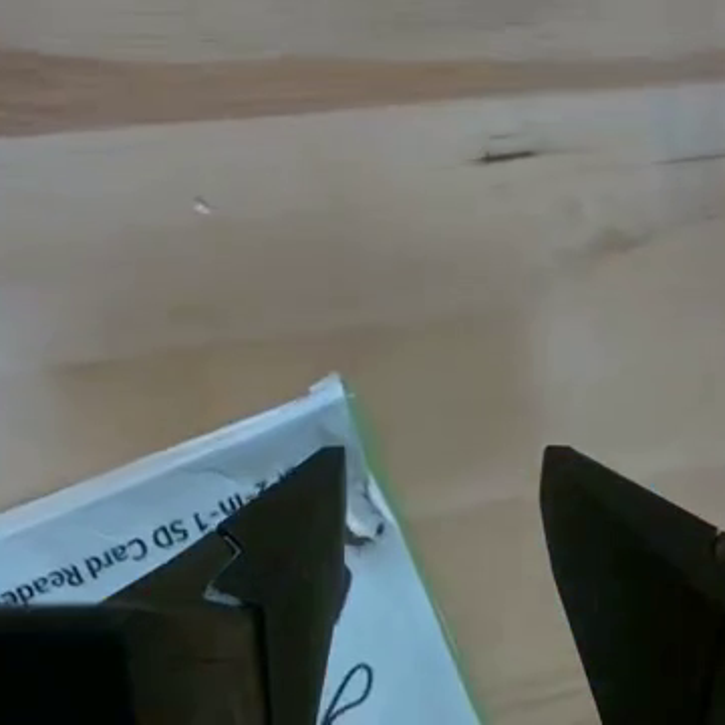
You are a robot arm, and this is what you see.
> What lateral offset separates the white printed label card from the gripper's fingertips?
Close to 73 mm to the left.
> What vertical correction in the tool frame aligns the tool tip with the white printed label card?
Go 18 mm down.
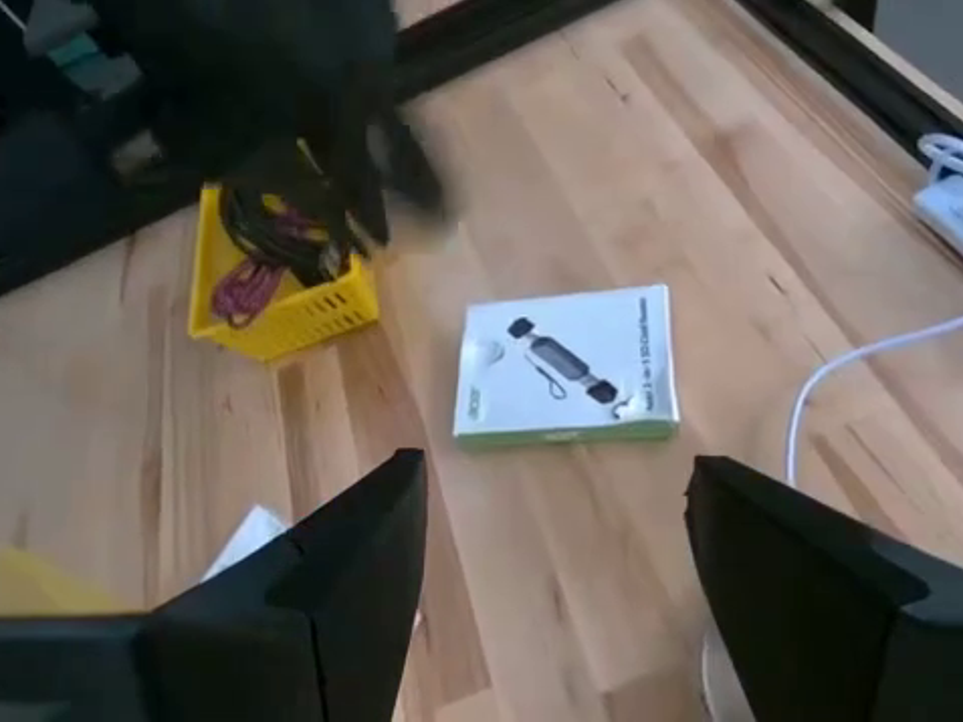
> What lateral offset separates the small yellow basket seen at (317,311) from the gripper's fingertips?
Close to 127 mm to the left.
